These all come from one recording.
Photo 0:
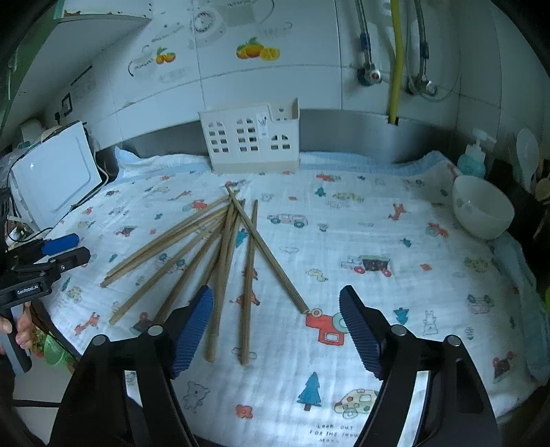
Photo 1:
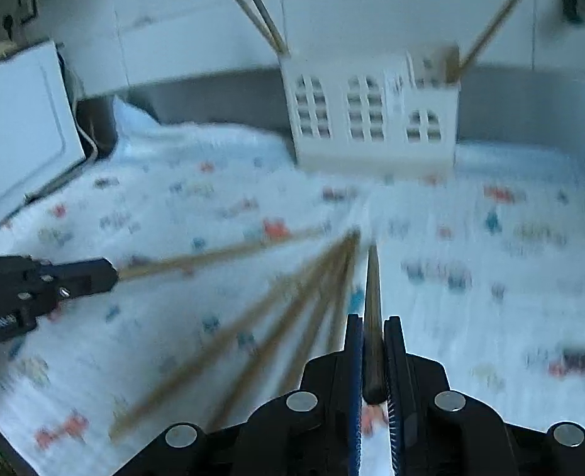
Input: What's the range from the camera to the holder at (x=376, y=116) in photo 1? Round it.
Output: 39 centimetres
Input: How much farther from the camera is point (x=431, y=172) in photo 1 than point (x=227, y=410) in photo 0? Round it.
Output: 29 centimetres
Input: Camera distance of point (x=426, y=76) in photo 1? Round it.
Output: 39 centimetres
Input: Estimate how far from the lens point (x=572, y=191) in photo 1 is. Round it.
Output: 34 centimetres
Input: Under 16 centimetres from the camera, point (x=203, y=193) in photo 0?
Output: no
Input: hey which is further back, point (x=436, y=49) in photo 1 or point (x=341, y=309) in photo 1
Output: point (x=436, y=49) in photo 1
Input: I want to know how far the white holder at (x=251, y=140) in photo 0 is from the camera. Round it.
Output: 37 centimetres
